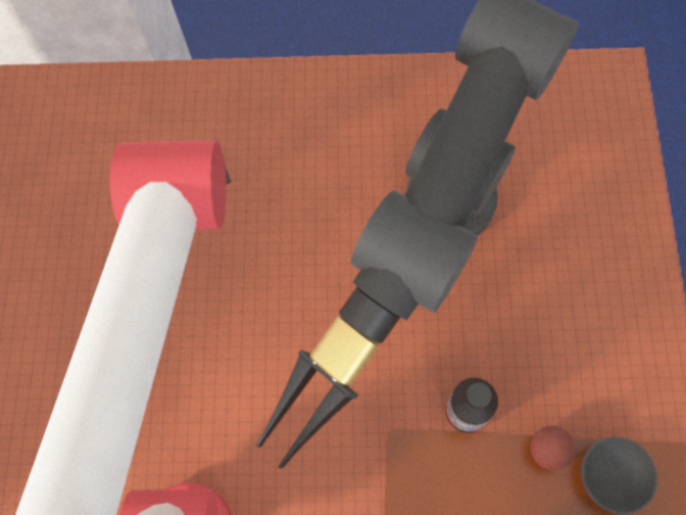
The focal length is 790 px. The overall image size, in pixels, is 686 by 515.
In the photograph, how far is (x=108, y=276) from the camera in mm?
702

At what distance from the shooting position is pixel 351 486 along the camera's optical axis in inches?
41.45

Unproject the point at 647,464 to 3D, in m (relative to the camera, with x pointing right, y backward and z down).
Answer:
(0.394, -1.029, 0.267)

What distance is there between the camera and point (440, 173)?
0.893 meters

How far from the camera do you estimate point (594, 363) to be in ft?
3.610

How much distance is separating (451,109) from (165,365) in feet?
1.746

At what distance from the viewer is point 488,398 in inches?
38.02

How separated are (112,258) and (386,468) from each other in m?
0.516

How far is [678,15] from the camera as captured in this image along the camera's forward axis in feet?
7.663

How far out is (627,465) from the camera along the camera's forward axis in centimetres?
104.7

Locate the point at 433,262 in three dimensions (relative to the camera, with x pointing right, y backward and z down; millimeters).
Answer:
(98, -862, 5)

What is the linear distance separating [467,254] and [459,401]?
0.675 feet

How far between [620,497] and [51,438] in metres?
0.744

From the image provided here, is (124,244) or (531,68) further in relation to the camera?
(531,68)

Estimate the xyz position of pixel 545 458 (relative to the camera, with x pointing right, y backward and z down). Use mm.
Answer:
(258, -1011, 255)

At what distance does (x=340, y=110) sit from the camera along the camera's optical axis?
1.247m

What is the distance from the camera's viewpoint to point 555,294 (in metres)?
1.135

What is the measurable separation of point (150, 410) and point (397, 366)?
0.348 m

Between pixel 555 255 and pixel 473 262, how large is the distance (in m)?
0.120

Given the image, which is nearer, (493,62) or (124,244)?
(124,244)
